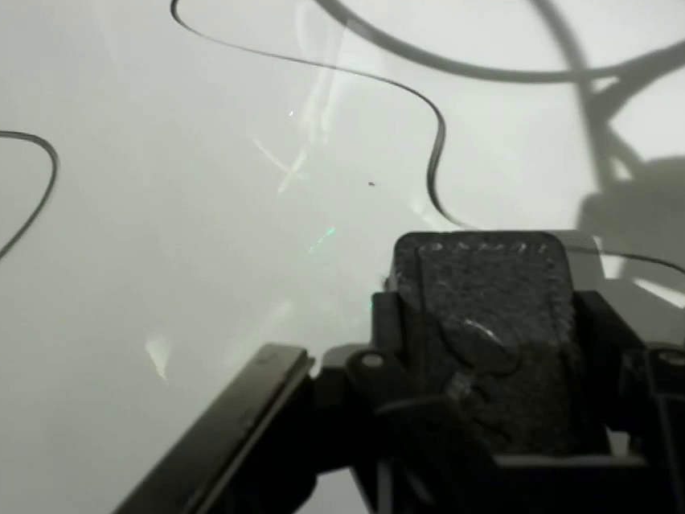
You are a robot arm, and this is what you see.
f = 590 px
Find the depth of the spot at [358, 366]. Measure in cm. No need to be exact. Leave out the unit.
12
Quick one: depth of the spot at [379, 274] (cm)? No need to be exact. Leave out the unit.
20
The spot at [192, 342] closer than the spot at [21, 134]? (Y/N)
Y
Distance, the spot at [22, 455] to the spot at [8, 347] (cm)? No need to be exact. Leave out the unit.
3
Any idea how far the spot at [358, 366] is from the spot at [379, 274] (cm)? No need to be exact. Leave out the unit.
8
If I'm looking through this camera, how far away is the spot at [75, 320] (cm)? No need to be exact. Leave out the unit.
18
